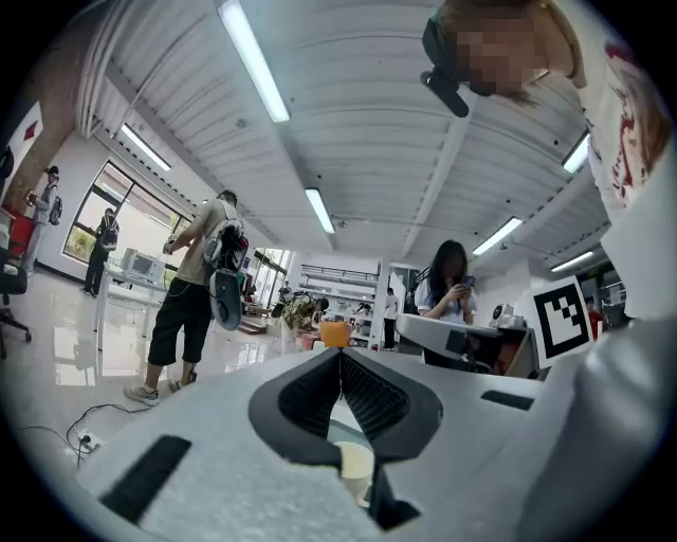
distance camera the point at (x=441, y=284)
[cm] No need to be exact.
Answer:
101
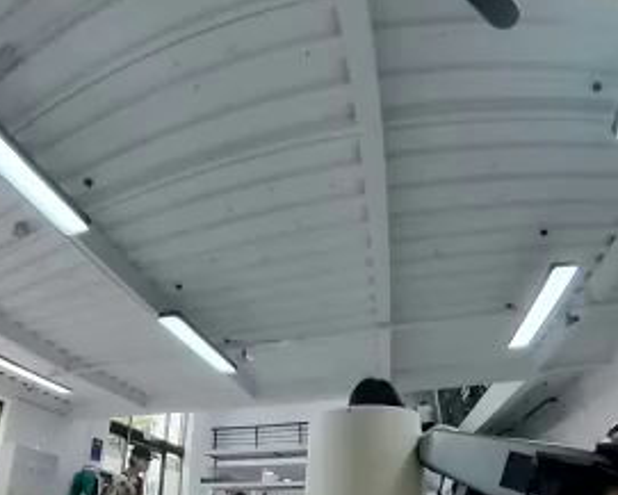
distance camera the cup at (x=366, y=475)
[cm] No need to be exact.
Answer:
17
